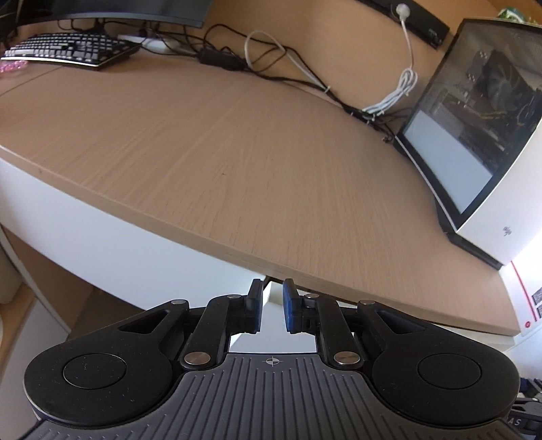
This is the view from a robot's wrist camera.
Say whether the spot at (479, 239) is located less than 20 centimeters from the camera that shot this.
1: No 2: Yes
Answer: 1
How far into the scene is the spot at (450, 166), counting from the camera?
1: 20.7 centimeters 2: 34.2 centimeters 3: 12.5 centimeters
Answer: 2
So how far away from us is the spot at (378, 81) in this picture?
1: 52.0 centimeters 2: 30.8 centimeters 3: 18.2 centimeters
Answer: 1
